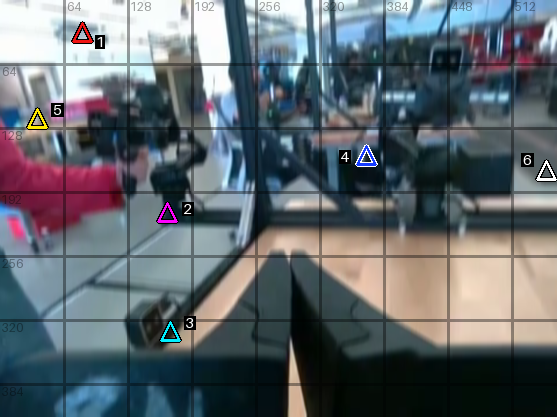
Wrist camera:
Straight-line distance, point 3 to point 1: 5.5 metres.
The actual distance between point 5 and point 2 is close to 3.0 metres.
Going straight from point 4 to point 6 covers 2.0 metres.
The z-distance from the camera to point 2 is 1.0 metres.
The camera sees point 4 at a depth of 2.6 metres.
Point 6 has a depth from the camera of 3.5 metres.
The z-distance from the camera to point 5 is 3.2 metres.
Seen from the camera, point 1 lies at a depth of 4.7 metres.
